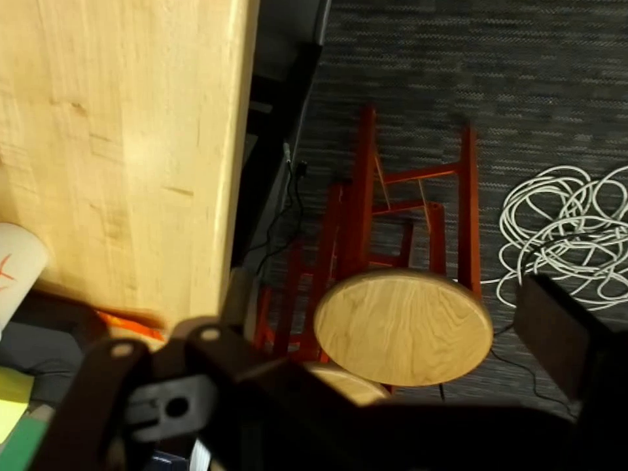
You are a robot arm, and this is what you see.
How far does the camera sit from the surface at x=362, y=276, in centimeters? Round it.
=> Roughly 88 cm from the viewpoint.
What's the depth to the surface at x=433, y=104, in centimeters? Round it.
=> The camera is 139 cm from the surface at x=433, y=104.
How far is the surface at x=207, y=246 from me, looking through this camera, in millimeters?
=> Looks like 403 mm.
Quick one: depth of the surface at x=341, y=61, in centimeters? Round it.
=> Roughly 135 cm from the viewpoint.
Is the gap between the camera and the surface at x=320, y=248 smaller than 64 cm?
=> No
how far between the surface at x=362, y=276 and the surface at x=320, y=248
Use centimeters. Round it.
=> Roughly 54 cm.
